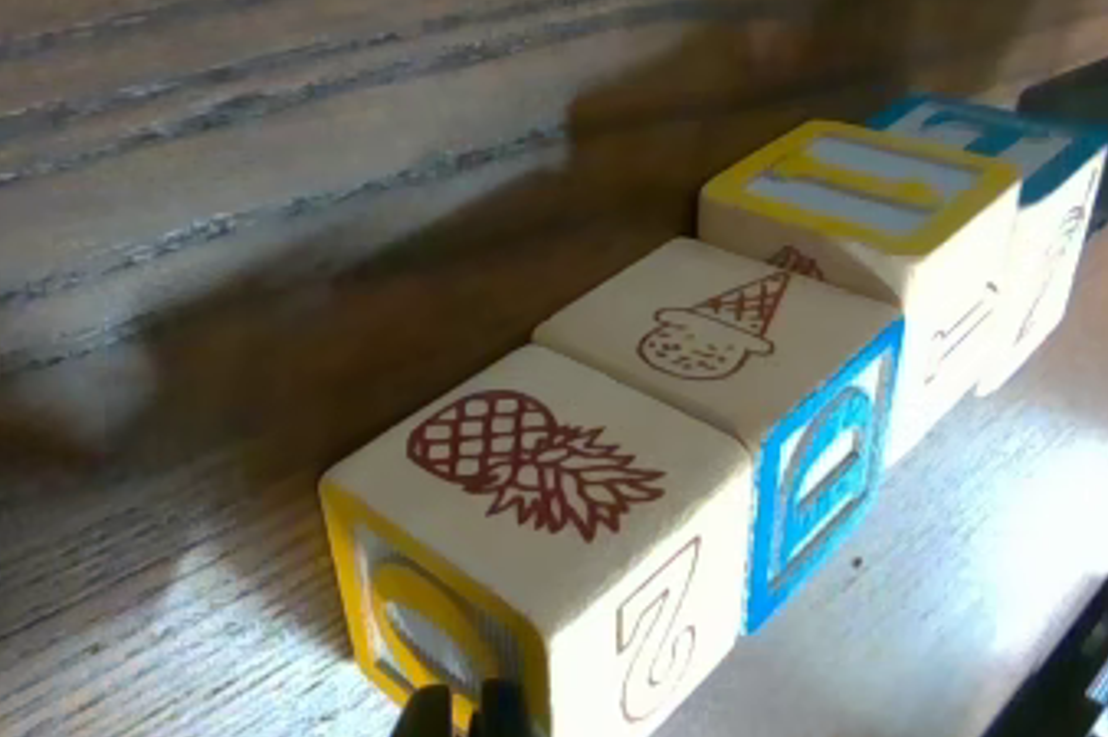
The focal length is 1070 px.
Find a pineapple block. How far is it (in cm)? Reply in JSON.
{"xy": [542, 509], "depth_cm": 9.7}
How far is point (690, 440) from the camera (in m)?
0.103
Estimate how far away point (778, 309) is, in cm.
12.0
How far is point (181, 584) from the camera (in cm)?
9.7
